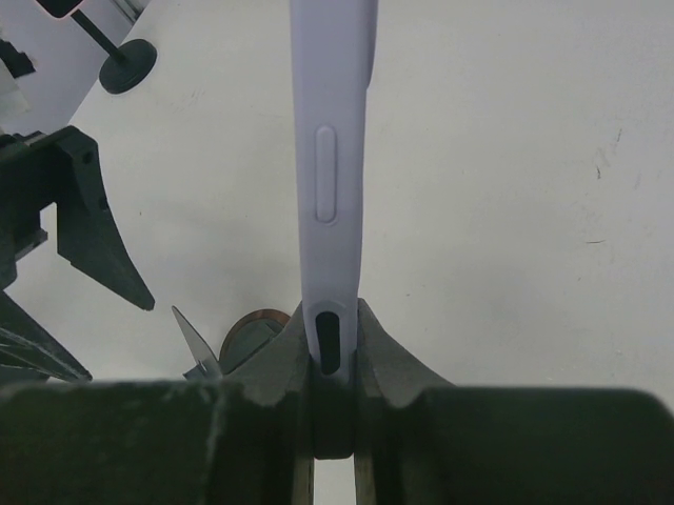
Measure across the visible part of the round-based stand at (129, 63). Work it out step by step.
Real size ~ 11.1 cm
Endpoints: (105, 89), (150, 43)
Apparent size = sqrt((150 - 105)**2 + (89 - 43)**2) = 64 px
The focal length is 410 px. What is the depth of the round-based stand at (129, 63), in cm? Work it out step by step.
Distance = focal length * real size / apparent size = 410 * 11.1 / 64 = 71.1 cm
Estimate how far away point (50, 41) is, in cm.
73.1
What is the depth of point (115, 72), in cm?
70.3
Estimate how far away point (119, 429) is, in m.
0.032
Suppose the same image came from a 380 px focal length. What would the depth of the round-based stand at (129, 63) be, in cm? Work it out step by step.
Distance = focal length * real size / apparent size = 380 * 11.1 / 64 = 65.9 cm
